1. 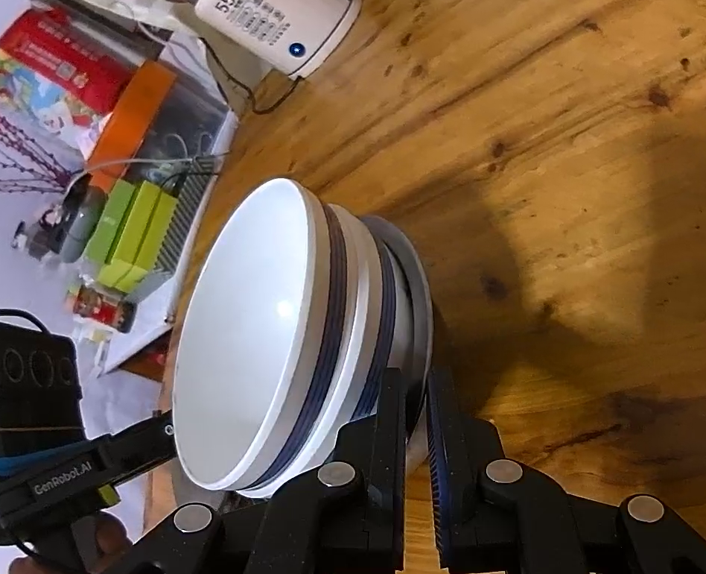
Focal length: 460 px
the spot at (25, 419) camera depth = 19.1 centimeters
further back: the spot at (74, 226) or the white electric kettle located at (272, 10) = the spot at (74, 226)
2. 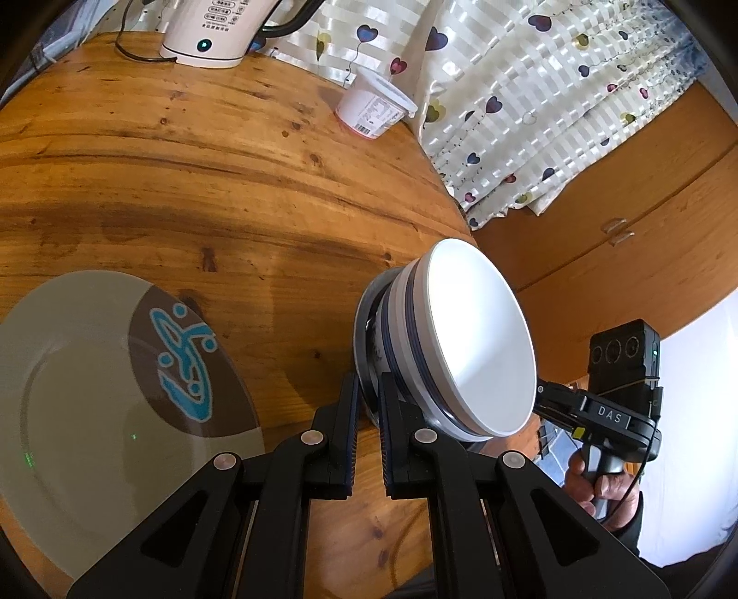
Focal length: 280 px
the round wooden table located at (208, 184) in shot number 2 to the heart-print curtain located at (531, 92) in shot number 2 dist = 92.7 centimeters
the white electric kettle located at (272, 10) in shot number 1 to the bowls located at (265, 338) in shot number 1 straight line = 44.1 centimeters
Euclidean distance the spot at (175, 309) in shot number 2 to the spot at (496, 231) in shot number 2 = 113.9 centimeters
